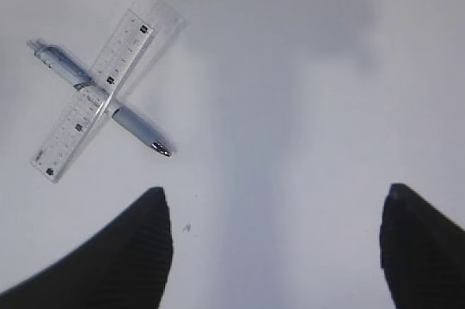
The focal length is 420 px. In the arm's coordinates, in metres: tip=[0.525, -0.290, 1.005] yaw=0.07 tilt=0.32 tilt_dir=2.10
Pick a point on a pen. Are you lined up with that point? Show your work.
Pen: pixel (52, 56)
Spot straight below the gripper: (306, 105)
Error right in the image ~ -0.206 m
Error up in the image ~ 0.037 m
Image right, in the arm's axes = (cos(yaw), sin(yaw)) = (cos(0.07), sin(0.07)) = (0.998, 0.070)
Image up, in the arm's axes = (-sin(yaw), cos(yaw)) = (-0.070, 0.998)
Move = error right * image right + error up * image up = -0.206 * (0.998, 0.070) + 0.037 * (-0.070, 0.998) = (-0.208, 0.023) m
Target = tip + move = (0.525, -0.290) + (-0.208, 0.023) = (0.317, -0.267) m
Length of the move = sqrt((-0.208)**2 + 0.023**2) = 0.209 m
Lined up (within 0.02 m)? 0.209 >= 0.02, so no
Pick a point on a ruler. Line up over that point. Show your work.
Ruler: pixel (132, 35)
Spot straight below the gripper: (306, 105)
Error right in the image ~ -0.133 m
Error up in the image ~ 0.053 m
Image right, in the arm's axes = (cos(yaw), sin(yaw)) = (cos(0.07), sin(0.07)) = (0.998, 0.070)
Image up, in the arm's axes = (-sin(yaw), cos(yaw)) = (-0.070, 0.998)
Move = error right * image right + error up * image up = -0.133 * (0.998, 0.070) + 0.053 * (-0.070, 0.998) = (-0.136, 0.044) m
Target = tip + move = (0.525, -0.290) + (-0.136, 0.044) = (0.389, -0.246) m
Length of the move = sqrt((-0.136)**2 + 0.044**2) = 0.143 m
Lined up already (within 0.02 m)? 0.143 >= 0.02, so no
